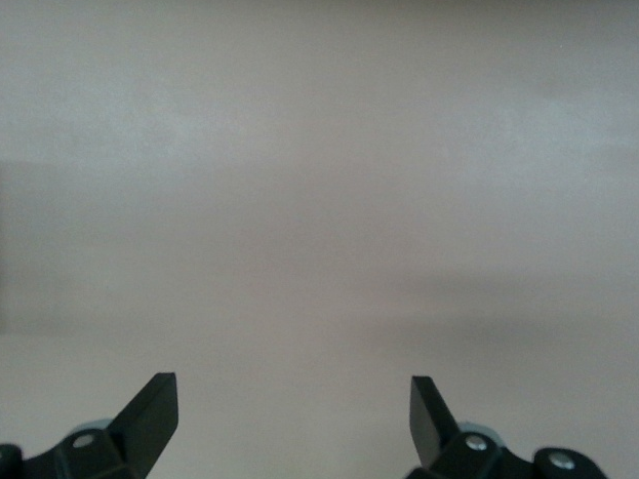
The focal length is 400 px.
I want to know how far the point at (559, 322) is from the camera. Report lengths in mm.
about 610 mm
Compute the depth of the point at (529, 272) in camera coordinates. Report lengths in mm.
about 598 mm
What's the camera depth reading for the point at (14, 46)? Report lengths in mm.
about 545 mm
